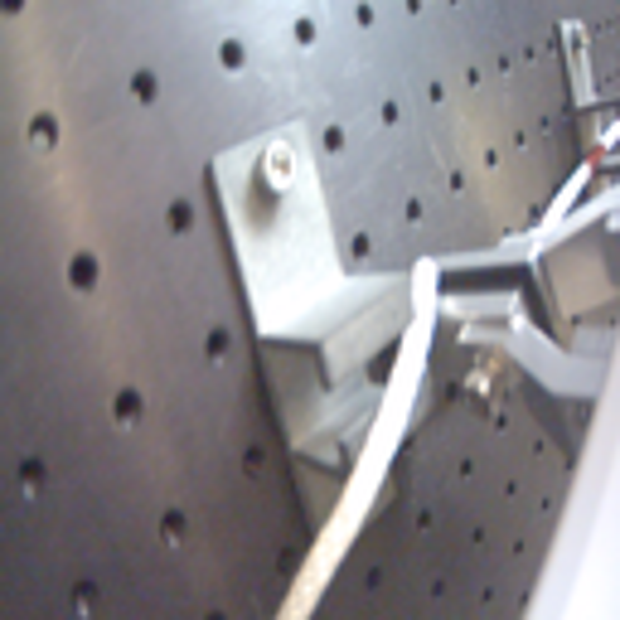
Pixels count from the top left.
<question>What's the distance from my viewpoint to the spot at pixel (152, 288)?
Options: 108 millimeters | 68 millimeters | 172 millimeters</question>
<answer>108 millimeters</answer>
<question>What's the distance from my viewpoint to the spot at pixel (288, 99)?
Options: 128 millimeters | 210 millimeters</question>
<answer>128 millimeters</answer>
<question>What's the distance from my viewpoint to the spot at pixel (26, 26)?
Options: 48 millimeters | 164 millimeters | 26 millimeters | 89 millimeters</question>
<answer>89 millimeters</answer>
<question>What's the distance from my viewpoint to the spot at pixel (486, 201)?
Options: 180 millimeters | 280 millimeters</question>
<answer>180 millimeters</answer>
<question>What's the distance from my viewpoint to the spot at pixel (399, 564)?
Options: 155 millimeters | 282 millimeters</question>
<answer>155 millimeters</answer>
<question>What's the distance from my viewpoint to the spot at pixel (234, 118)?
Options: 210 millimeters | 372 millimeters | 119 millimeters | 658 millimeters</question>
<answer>119 millimeters</answer>
